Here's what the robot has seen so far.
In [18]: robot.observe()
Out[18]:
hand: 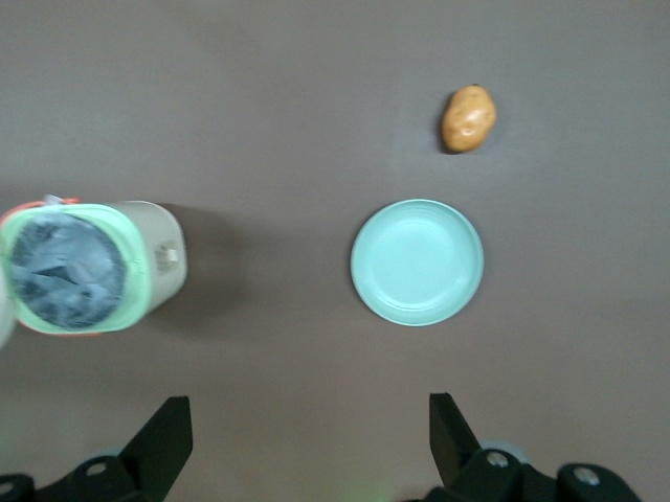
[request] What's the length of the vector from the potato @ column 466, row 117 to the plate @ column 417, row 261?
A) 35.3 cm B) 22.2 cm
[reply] B) 22.2 cm
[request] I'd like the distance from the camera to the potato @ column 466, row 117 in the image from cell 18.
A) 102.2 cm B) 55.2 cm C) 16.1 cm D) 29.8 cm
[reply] B) 55.2 cm
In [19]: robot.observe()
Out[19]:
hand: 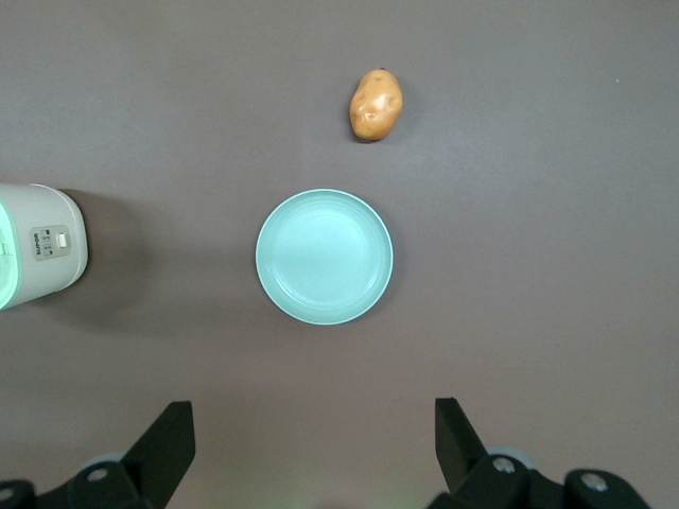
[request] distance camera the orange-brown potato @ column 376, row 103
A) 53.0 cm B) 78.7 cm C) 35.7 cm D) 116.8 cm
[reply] A) 53.0 cm
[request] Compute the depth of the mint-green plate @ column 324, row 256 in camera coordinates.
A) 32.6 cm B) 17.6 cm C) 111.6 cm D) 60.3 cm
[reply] D) 60.3 cm
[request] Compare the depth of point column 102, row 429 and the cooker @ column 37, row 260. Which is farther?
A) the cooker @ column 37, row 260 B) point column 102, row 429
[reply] B) point column 102, row 429
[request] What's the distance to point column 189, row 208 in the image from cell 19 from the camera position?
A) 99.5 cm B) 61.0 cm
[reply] B) 61.0 cm
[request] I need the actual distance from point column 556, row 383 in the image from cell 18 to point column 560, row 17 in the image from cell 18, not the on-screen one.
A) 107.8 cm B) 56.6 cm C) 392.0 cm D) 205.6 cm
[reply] B) 56.6 cm
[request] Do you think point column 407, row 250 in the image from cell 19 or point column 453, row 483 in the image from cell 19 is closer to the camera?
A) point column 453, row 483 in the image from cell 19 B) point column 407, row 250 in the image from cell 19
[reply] A) point column 453, row 483 in the image from cell 19
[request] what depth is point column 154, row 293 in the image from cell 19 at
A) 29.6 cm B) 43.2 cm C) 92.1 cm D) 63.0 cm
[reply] D) 63.0 cm
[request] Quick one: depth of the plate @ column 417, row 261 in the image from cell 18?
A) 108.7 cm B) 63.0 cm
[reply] B) 63.0 cm
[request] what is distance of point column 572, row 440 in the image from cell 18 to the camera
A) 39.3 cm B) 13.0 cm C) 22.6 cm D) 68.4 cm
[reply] D) 68.4 cm
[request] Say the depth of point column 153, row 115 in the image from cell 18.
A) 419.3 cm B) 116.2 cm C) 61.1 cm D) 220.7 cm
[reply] C) 61.1 cm
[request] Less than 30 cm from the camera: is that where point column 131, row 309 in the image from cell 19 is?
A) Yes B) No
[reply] B) No
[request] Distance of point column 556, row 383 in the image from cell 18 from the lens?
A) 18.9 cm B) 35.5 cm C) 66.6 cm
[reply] C) 66.6 cm
